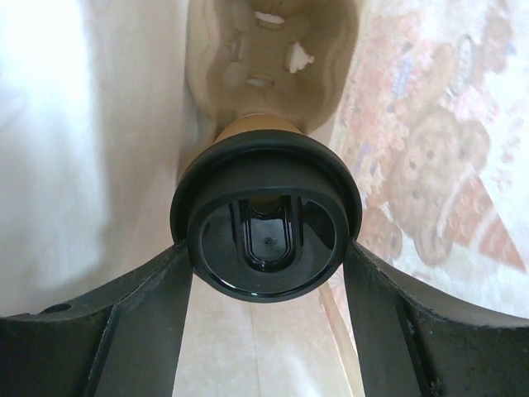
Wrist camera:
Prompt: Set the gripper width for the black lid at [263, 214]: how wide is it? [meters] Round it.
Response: 0.07 meters

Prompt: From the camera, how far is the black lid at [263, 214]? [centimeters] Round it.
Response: 13 centimeters

